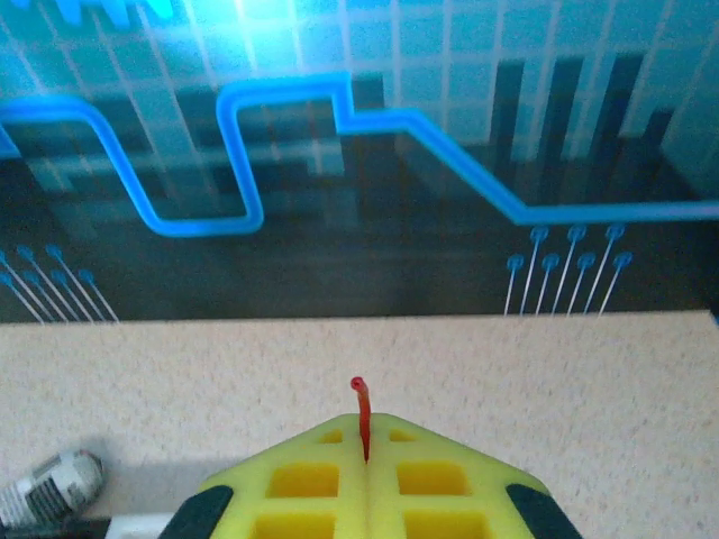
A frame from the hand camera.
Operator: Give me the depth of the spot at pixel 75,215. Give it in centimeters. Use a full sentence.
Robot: The distance from the camera to the spot at pixel 75,215 is 46.1 centimetres.
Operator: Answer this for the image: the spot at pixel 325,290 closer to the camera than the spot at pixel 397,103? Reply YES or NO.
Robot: NO.
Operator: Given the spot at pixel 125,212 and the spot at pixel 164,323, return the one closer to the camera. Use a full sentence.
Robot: Measured from the camera, the closer of the spot at pixel 125,212 and the spot at pixel 164,323 is the spot at pixel 125,212.
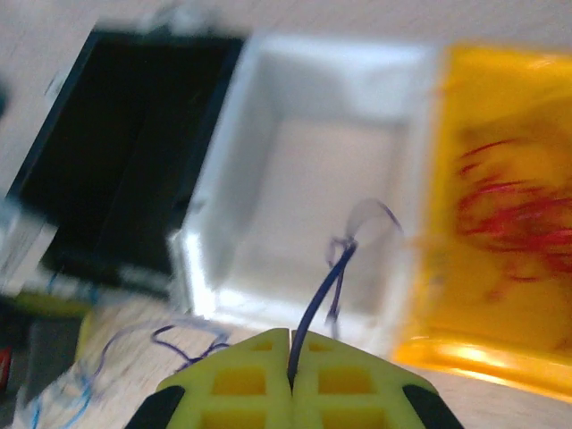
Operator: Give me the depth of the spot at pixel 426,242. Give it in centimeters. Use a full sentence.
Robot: The distance from the camera to the spot at pixel 426,242 is 16.3 centimetres.
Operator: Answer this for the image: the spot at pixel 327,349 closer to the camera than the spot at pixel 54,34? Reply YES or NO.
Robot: YES.
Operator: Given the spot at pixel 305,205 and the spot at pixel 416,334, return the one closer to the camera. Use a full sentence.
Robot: Measured from the camera, the closer of the spot at pixel 305,205 and the spot at pixel 416,334 is the spot at pixel 416,334.
